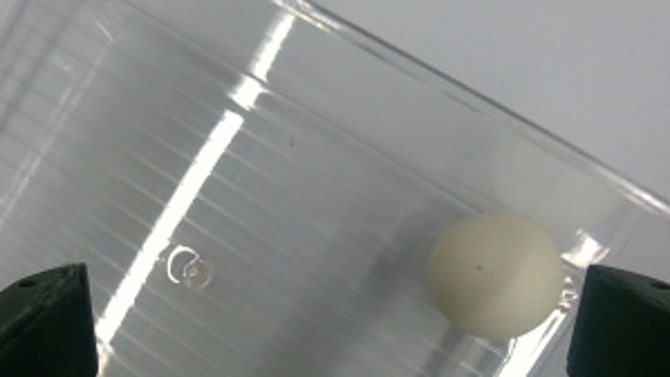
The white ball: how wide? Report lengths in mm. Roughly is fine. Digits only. 38
